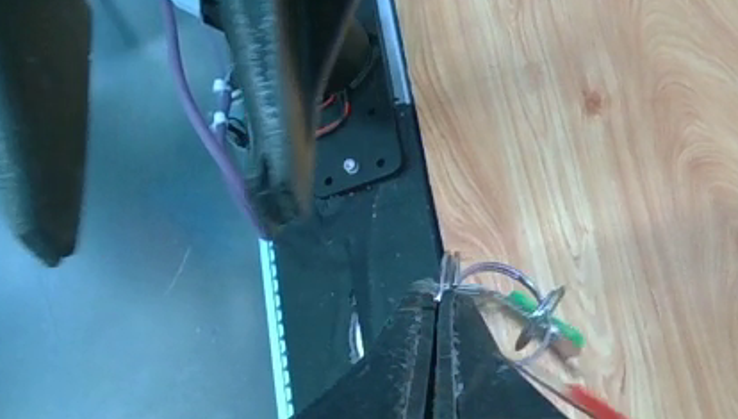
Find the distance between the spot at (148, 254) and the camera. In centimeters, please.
~59.3 centimeters.
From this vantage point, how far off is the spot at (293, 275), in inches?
~20.7 inches.
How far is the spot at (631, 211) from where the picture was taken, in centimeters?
~44.2 centimeters.
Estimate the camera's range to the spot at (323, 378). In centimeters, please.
~49.3 centimeters.
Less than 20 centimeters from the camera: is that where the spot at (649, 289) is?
Nope.
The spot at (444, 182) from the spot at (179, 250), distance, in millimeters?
~211 millimeters.
